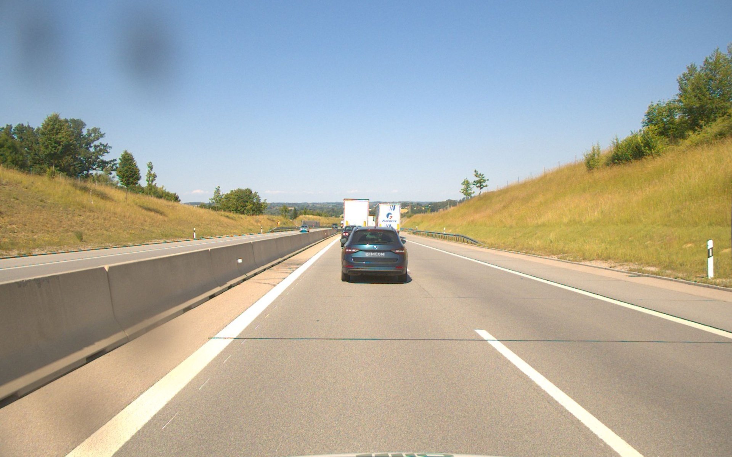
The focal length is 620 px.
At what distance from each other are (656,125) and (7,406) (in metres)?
46.2

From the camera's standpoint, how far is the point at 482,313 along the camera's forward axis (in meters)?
10.8

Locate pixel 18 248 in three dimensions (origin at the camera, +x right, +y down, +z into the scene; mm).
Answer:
(-19244, 1208, 33484)

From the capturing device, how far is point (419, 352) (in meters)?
7.36

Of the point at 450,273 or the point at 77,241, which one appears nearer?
the point at 450,273

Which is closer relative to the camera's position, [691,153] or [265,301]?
[265,301]

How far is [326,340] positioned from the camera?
807cm

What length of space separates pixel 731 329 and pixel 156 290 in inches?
357

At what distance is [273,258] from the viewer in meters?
24.0

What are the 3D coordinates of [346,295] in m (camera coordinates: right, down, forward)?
(-0.54, 1.45, 13.19)

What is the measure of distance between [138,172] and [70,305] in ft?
211

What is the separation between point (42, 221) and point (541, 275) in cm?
3683

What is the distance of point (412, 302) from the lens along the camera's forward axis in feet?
39.6

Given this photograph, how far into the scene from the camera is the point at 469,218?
238 feet

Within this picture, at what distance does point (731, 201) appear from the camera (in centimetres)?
2306

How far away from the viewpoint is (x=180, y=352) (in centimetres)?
732

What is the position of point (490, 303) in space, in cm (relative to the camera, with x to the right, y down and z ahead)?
(232, 148, 1213)

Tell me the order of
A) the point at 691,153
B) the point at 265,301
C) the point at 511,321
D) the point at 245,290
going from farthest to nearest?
the point at 691,153
the point at 245,290
the point at 265,301
the point at 511,321

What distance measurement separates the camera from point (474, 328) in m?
9.21

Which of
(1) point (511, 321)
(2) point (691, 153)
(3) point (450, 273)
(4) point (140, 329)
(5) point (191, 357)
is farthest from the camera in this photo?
(2) point (691, 153)

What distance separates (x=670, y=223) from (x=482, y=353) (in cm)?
2222

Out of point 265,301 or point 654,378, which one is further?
point 265,301

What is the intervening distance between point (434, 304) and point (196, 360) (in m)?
6.01
